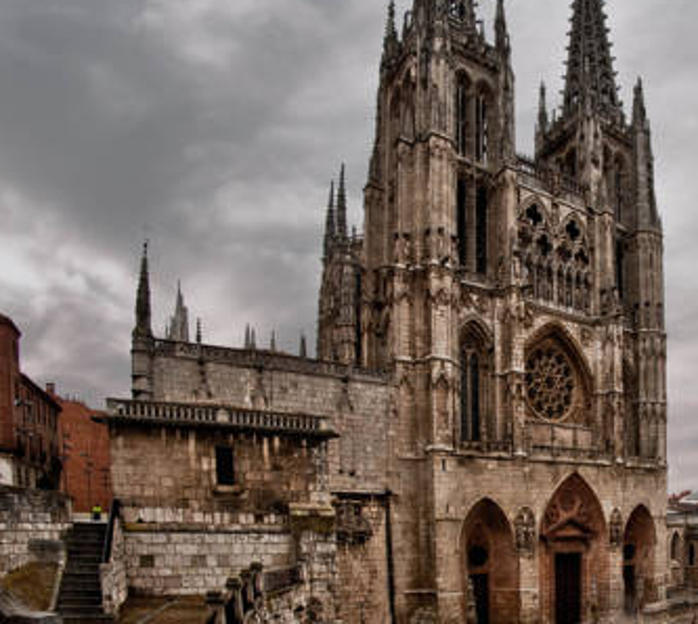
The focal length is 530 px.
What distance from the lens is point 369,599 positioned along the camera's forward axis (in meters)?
21.2

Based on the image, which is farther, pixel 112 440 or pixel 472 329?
pixel 472 329

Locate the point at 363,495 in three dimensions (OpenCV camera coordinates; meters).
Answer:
(0.76, 7.96, 22.21)

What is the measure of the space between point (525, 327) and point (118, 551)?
20.4m

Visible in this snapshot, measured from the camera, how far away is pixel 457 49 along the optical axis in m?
30.4

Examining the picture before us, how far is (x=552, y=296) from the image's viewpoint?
28393 millimetres

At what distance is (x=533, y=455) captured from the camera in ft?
79.7

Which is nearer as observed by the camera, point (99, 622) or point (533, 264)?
point (99, 622)

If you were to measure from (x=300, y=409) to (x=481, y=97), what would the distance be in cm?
2068

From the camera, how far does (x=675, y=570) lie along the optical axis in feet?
104

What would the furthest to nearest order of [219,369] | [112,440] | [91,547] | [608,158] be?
[608,158], [219,369], [112,440], [91,547]

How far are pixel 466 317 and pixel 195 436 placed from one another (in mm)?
14027

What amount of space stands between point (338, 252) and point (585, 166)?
16405 mm

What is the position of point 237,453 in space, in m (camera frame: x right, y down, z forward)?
(-3.52, 4.78, 17.77)

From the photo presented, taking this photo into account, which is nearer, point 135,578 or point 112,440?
point 135,578

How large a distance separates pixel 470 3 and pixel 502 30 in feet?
10.3

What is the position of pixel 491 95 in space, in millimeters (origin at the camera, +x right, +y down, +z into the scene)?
(8376, -12115, 30958)

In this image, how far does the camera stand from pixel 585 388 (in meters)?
28.4

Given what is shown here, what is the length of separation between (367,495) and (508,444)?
23.8 feet

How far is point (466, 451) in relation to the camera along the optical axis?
2309 centimetres

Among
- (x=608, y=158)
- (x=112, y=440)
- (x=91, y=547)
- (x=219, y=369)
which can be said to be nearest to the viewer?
(x=91, y=547)

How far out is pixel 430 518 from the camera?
2190 centimetres

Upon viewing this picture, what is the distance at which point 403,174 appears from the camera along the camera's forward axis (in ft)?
86.3
